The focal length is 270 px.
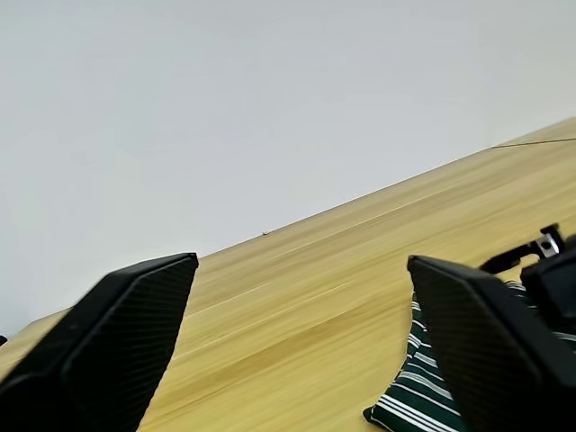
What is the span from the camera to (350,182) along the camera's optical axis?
31.64 inches

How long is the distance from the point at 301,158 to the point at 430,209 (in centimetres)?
34.4

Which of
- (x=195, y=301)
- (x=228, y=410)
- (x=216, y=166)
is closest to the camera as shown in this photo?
(x=228, y=410)

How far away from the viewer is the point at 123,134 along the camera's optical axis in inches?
24.56

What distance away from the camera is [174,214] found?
2.286 ft

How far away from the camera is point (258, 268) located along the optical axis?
1.923 ft

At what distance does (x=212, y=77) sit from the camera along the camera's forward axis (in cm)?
63.2

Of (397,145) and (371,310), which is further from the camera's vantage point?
(397,145)

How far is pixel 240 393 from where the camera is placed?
290 mm

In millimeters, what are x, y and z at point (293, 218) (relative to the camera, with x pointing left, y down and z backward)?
(-3, -48, -794)

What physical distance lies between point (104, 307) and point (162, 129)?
691mm

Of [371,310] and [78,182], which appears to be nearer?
[371,310]

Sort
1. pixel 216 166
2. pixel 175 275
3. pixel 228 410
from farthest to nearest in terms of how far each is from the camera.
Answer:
1. pixel 216 166
2. pixel 228 410
3. pixel 175 275

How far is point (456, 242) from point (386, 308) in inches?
7.55

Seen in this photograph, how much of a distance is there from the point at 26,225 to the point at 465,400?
2.835 ft

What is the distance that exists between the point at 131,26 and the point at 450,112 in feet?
2.691

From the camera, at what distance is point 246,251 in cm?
72.1

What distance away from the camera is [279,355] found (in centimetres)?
32.6

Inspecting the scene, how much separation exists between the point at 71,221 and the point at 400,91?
0.889 meters

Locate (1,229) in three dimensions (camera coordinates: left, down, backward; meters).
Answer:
(0.666, -0.011, -0.613)

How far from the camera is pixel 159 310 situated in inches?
2.94

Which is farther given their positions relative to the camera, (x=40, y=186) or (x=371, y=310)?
(x=40, y=186)

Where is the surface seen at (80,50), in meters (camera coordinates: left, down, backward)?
(0.443, -0.384, -0.562)
